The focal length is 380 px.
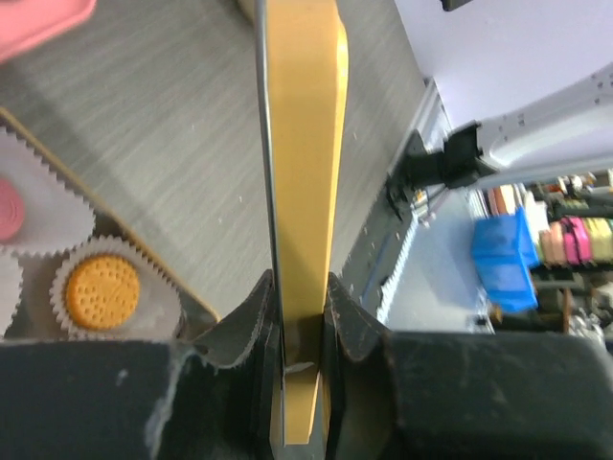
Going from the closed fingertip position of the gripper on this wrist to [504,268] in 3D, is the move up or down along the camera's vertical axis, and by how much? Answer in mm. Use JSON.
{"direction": "down", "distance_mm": 71}

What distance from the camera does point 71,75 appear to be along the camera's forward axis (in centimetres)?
25.5

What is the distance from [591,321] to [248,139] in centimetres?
337.4

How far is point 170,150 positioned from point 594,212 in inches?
61.10

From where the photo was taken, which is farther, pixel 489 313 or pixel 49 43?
pixel 489 313

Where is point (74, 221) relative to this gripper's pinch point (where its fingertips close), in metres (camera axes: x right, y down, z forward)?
(-0.139, -0.024, 0.078)

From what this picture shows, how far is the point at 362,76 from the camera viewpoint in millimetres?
586

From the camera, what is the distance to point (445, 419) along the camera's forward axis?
30mm

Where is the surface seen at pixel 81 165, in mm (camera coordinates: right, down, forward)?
(-154, -46, 255)

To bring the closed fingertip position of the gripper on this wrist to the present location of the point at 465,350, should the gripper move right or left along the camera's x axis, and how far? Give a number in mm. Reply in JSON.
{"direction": "right", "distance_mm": 18}

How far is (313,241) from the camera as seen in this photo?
0.271 ft

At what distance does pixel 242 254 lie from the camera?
1.182 feet

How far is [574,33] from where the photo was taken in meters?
0.681

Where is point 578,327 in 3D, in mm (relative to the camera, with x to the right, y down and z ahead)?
(1995, 699, 2731)

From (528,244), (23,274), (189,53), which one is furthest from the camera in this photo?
(528,244)

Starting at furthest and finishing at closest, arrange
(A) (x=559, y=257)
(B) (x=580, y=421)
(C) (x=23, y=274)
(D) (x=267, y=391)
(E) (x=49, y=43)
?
1. (A) (x=559, y=257)
2. (E) (x=49, y=43)
3. (C) (x=23, y=274)
4. (D) (x=267, y=391)
5. (B) (x=580, y=421)

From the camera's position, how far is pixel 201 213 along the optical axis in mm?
328

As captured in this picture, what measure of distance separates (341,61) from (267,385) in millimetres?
61

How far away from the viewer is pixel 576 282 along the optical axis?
4.754m

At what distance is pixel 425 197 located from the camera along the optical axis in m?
0.682

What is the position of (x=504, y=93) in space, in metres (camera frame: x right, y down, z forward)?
(0.429, -0.302, 0.811)

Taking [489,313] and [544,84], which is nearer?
[544,84]

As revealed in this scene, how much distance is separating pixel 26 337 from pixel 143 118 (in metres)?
0.174

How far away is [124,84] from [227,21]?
0.476ft

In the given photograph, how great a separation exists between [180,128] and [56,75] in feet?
0.309

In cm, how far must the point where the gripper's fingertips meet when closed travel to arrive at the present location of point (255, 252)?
23.0
